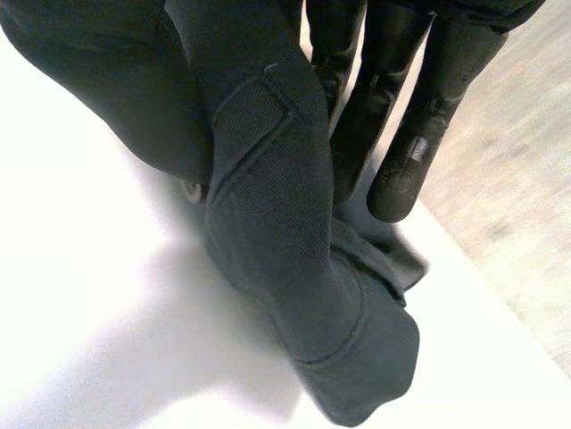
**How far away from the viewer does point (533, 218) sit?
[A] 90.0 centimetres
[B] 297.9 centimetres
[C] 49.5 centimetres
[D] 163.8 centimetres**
C

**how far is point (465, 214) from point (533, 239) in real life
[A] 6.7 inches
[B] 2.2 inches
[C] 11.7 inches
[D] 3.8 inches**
D

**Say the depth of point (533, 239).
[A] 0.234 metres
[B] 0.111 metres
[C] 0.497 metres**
C

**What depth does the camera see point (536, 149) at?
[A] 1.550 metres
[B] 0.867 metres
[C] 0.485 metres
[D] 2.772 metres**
C

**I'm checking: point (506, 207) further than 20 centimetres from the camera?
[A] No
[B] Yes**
B

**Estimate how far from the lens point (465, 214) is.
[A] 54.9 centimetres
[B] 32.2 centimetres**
A

